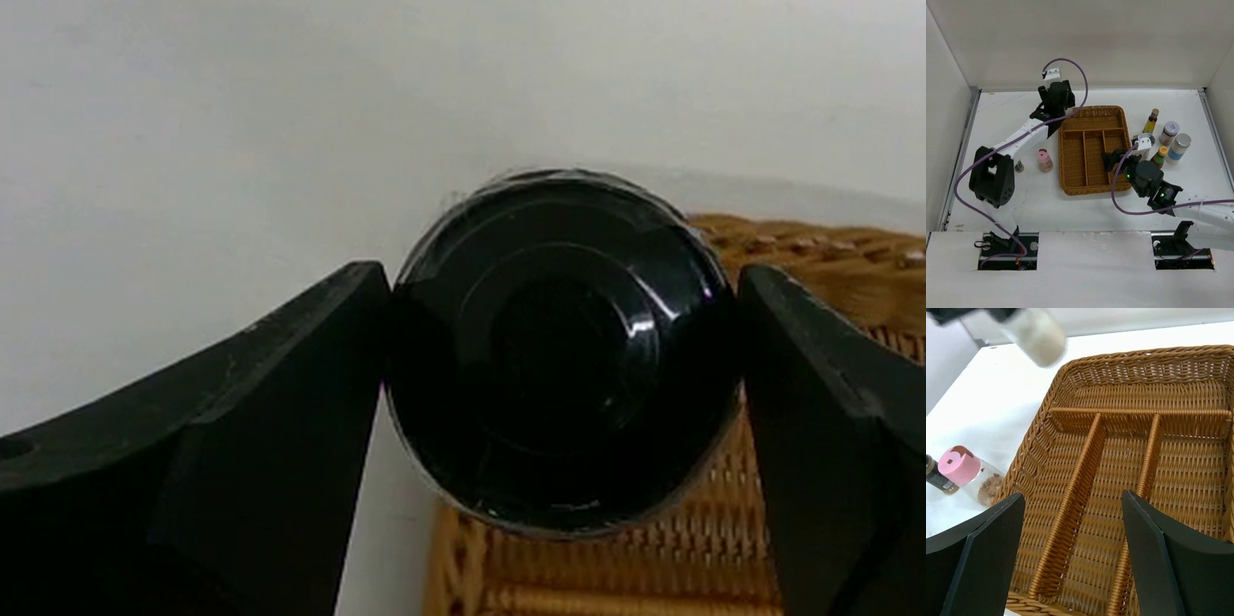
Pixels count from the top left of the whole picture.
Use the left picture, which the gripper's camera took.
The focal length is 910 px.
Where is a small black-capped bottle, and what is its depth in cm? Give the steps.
Location: (562, 361)
Edges: (562, 171), (562, 535)
Apparent span = 535 − 171 = 364 px
True span ≈ 5.7 cm
Distance from the camera = focal length × true span ÷ apparent span = 910 × 5.7 ÷ 364 = 14.2 cm
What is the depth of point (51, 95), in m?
0.354
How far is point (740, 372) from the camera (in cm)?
14.4
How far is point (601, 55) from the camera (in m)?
0.402
